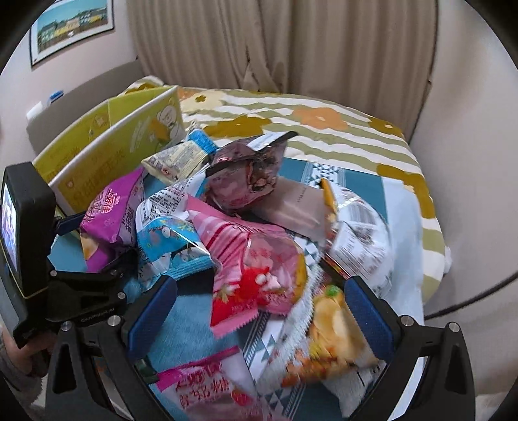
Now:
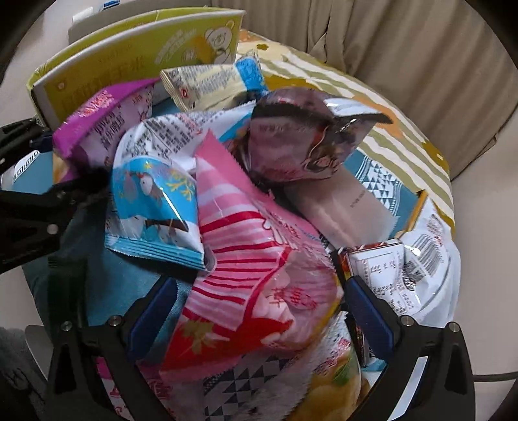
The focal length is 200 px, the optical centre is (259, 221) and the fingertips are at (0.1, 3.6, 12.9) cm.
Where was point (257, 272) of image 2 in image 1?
[240, 250]
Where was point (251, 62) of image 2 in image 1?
[200, 132]
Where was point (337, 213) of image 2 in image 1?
[290, 210]
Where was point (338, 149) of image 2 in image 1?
[266, 171]
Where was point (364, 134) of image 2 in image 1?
[282, 153]
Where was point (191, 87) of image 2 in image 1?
[170, 166]
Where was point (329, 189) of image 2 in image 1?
[280, 197]
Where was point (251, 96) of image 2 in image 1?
[211, 157]
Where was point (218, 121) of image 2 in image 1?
[191, 185]
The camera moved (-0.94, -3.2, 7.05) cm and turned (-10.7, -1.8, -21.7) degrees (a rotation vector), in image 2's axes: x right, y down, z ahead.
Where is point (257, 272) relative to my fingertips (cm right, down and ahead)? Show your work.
Match in image 1: (240, 250)
Lens distortion: small
With the camera's turn undone = (240, 250) rotated by (10.7, 1.8, 21.7) degrees = (244, 205)
Shift in y = 205 - 272 = -67 px
Pixels from centre = 205 - 221 = -16 px
Depth = (focal length * move down - pixels from centre * move ahead) / shift = (200 * (-3.2) - (-16) * 7.05) / (-67) = (-640 - (-112.8)) / (-67) = -527.2 / (-67) = 7.9 cm
Right of the camera = (x - centre x) * depth / focal length = (257 - 259) * 7.9 / 200 = -0.1 cm
Down from the camera = (y - centre y) * depth / focal length = (272 - 221) * 7.9 / 200 = 2.0 cm
Offset = (right, down, depth) - fingertips = (-0.1, 2.0, 7.9) - (0.1, 3.6, 12.9) = (-0.2, -1.6, -5.0) cm
Would closing now pinch that exact spot? no
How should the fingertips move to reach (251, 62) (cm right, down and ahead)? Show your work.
Match in image 1: (200, 132)
Lens distortion: too large to triangulate
Depth: about 14.2 cm
Right of the camera: about -0.8 cm
Down from the camera: about -14.9 cm
Offset = (right, down, depth) - fingertips = (-0.8, -14.9, 14.2) - (0.1, 3.6, 12.9) = (-0.9, -18.5, 1.3) cm
Would closing now pinch that exact spot? no
